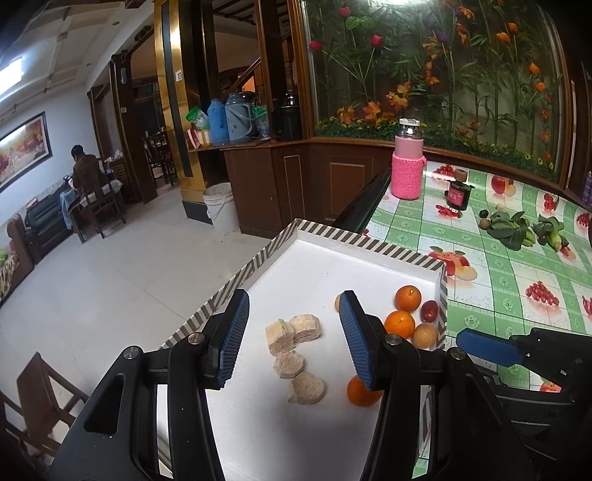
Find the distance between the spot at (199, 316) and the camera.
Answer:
202 millimetres
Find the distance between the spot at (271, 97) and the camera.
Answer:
1300 millimetres
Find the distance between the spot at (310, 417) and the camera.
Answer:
149 millimetres
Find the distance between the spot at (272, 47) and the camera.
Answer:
1129 millimetres
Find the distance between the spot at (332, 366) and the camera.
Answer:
189 millimetres
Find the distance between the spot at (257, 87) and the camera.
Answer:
1452 millimetres
